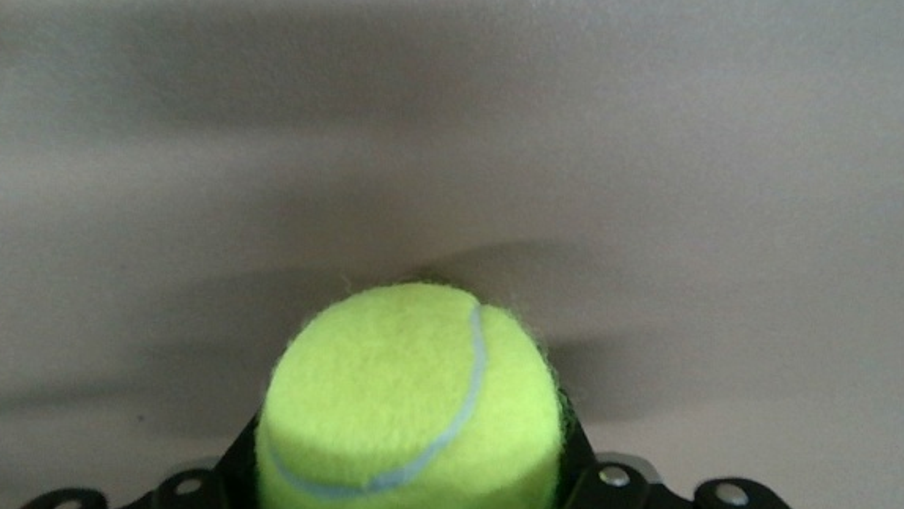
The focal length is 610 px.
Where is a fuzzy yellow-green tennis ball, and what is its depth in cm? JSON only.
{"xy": [408, 435], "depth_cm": 10.9}
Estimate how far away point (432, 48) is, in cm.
13.6
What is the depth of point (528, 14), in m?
0.135
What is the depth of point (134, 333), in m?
0.156
